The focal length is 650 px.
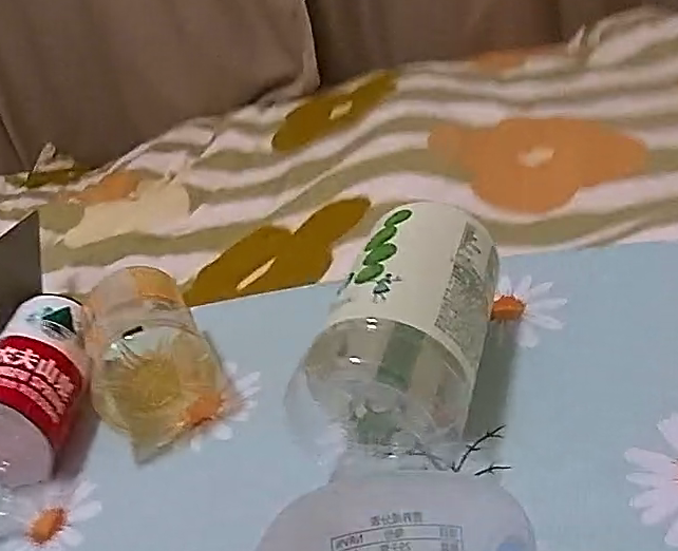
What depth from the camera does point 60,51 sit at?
1530 mm

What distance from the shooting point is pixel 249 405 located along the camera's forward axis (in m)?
0.301

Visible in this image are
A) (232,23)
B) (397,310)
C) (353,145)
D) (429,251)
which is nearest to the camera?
(397,310)

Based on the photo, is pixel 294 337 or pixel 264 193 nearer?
pixel 294 337

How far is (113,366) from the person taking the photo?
27.4cm

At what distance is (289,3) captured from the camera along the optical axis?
130.8cm

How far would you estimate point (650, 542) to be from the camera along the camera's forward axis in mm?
180

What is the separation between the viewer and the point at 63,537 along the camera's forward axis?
26.4 cm

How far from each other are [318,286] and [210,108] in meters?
1.272

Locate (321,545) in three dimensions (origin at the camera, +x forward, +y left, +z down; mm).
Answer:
(111, 4, 49)

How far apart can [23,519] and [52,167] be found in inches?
64.26

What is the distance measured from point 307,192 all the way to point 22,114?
1167 mm

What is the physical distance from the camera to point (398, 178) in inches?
32.40

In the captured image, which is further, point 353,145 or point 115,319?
point 353,145

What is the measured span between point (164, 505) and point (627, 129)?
2.743 feet

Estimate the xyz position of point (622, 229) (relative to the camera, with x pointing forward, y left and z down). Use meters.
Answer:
(0.607, -0.279, -0.056)

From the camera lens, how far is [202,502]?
0.257 metres

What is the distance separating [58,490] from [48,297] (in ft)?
0.367

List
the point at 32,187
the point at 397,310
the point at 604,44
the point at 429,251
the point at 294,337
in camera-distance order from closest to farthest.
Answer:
the point at 397,310 → the point at 429,251 → the point at 294,337 → the point at 604,44 → the point at 32,187

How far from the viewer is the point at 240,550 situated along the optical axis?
229 mm

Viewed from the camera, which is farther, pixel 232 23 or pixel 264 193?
pixel 232 23

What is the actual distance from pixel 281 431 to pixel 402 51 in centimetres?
135.4

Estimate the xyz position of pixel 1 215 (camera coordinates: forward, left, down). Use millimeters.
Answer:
(1164, 663, -151)
